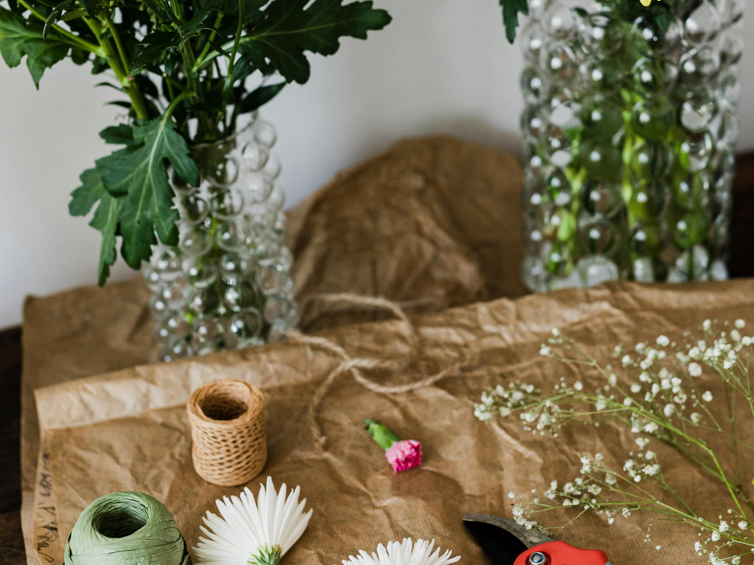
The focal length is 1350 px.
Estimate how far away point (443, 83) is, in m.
1.17
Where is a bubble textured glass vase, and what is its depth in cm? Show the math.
Location: (629, 138)
Edges: (610, 276), (653, 5)
Size in pixels = sqrt((653 - 610)**2 + (276 - 5)**2) = 274 px
Physical size ~ 20.1 cm
Distance from the camera = focal length * physical size / size in pixels = 1350 * 20.1 / 274 = 99.0 cm
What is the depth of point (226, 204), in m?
0.90
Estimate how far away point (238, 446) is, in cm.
80.5
